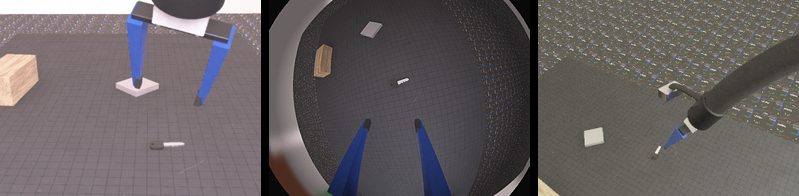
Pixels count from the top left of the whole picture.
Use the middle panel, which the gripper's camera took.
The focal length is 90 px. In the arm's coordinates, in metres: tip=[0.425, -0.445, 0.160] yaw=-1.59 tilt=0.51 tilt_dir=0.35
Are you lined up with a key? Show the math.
Key: at (397, 82)
Going straight down, the gripper lands at: (404, 108)
Offset right in the image ~ -0.015 m
Offset up in the image ~ 0.065 m
Image right, in the arm's axes = (cos(yaw), sin(yaw)) = (cos(-1.59), sin(-1.59)) = (-0.019, -1.000)
Image up, in the arm's axes = (-sin(yaw), cos(yaw)) = (1.000, -0.019)
Move = offset right * image right + offset up * image up = -0.015 * (-0.019, -1.000) + 0.065 * (1.000, -0.019) = (0.065, 0.014) m
New position = tip + move = (0.425, -0.445) + (0.065, 0.014) = (0.490, -0.431) m
Length of the move = sqrt(0.065**2 + 0.014**2) = 0.066 m
Lined up (within 0.02 m)? 0.066 >= 0.02, so no
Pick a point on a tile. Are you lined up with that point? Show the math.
Tile: at (371, 29)
Going straight down, the gripper lands at: (404, 108)
Offset right in the image ~ -0.095 m
Offset up in the image ~ 0.245 m
Image right, in the arm's axes = (cos(yaw), sin(yaw)) = (cos(-1.59), sin(-1.59)) = (-0.019, -1.000)
Image up, in the arm's axes = (-sin(yaw), cos(yaw)) = (1.000, -0.019)
Move = offset right * image right + offset up * image up = -0.095 * (-0.019, -1.000) + 0.245 * (1.000, -0.019) = (0.247, 0.090) m
New position = tip + move = (0.425, -0.445) + (0.247, 0.090) = (0.672, -0.355) m
Length of the move = sqrt(0.247**2 + 0.090**2) = 0.263 m
Lined up (within 0.02 m)? 0.263 >= 0.02, so no
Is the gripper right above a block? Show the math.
Block: at (323, 61)
Going straight down, the gripper lands at: (404, 108)
Offset right in the image ~ -0.285 m
Offset up in the image ~ 0.165 m
Image right, in the arm's axes = (cos(yaw), sin(yaw)) = (cos(-1.59), sin(-1.59)) = (-0.019, -1.000)
Image up, in the arm's axes = (-sin(yaw), cos(yaw)) = (1.000, -0.019)
Move = offset right * image right + offset up * image up = -0.285 * (-0.019, -1.000) + 0.165 * (1.000, -0.019) = (0.170, 0.282) m
New position = tip + move = (0.425, -0.445) + (0.170, 0.282) = (0.595, -0.163) m
Length of the move = sqrt(0.170**2 + 0.282**2) = 0.329 m
Lined up (within 0.02 m)? 0.329 >= 0.02, so no
